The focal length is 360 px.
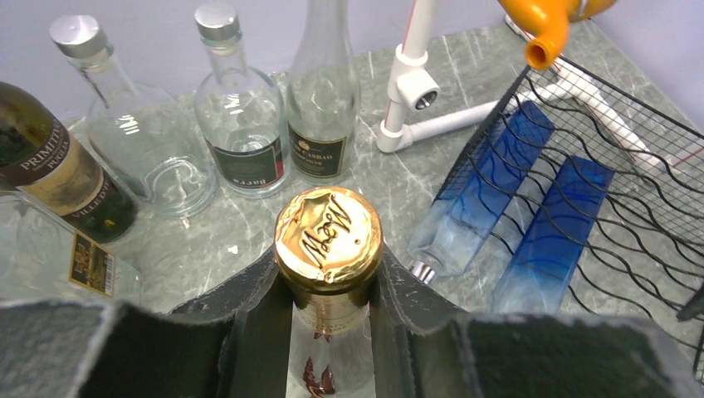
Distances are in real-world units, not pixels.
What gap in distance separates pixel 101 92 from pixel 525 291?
1.432 ft

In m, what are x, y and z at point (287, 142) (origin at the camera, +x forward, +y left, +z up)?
(0.428, 0.076, 0.070)

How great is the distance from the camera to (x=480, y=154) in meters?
0.451

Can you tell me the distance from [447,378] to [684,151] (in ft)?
2.511

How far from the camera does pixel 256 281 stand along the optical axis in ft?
0.304

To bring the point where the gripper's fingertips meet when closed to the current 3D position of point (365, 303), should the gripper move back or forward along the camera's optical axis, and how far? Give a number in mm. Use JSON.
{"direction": "back", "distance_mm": 25}

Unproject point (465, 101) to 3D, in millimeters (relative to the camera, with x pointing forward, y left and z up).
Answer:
(588, -188, 164)

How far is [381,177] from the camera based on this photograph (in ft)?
1.664

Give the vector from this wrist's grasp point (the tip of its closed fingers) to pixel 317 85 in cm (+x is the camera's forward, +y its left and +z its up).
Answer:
(19.5, 2.6, 12.8)

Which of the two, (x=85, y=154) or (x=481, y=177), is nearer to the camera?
(x=85, y=154)

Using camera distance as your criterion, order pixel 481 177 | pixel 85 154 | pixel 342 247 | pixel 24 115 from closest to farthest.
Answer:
1. pixel 342 247
2. pixel 24 115
3. pixel 85 154
4. pixel 481 177

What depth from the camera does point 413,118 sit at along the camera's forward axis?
1.842 ft

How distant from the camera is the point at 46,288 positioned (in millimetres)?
261

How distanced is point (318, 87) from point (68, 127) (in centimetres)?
39.8

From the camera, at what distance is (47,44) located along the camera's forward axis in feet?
1.392

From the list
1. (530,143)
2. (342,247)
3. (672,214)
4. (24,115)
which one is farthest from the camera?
(672,214)

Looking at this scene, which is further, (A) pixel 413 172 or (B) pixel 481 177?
(A) pixel 413 172

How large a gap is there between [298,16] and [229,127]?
254mm

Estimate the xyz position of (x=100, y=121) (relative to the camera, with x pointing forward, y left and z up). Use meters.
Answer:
(0.325, 0.229, 0.073)

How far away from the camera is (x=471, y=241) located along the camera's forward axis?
0.400 meters

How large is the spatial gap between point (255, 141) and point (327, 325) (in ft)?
0.940

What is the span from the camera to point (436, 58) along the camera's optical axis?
62.8cm

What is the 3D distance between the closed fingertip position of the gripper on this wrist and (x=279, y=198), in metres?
0.343

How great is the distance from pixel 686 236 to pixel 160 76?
2.572ft

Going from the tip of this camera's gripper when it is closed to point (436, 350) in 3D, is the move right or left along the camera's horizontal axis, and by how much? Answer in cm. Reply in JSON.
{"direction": "right", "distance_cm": 1.6}

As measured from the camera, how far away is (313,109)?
36.3 centimetres

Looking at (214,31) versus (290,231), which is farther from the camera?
(214,31)
